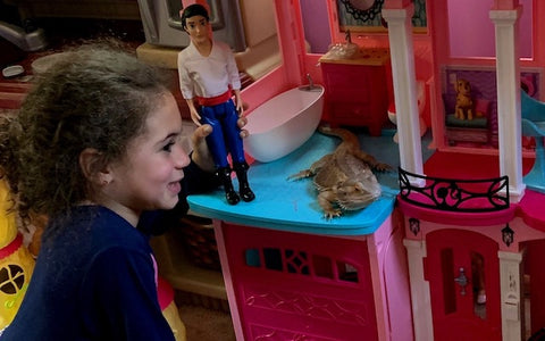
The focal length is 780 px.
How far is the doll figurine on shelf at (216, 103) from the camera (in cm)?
122.7
